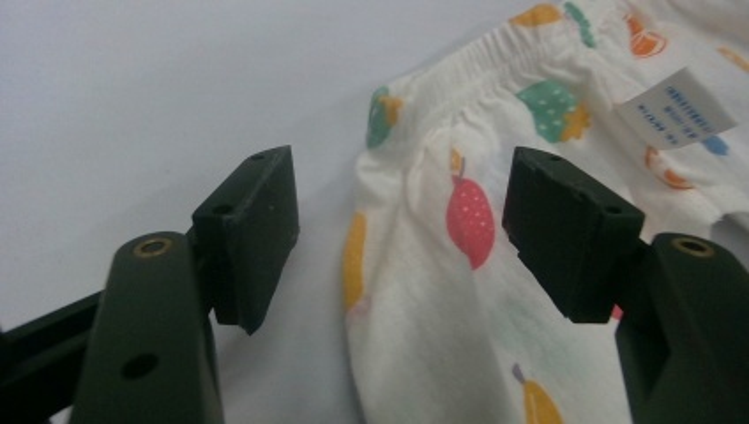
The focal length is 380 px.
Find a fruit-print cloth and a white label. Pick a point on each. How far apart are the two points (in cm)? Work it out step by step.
Fruit-print cloth: pixel (472, 355), depth ≈ 10.5 cm
White label: pixel (675, 115), depth ≈ 11.1 cm
Difference across the image ≈ 9.1 cm
Depth difference = 11.1 - 10.5 = 0.6 cm
Total distance = sqrt(difference across the image^2 + depth difference^2) = sqrt(9.1^2 + 0.6^2) = 9.1 cm
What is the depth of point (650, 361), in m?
0.067
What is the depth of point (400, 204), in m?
0.122
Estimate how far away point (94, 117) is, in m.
0.118
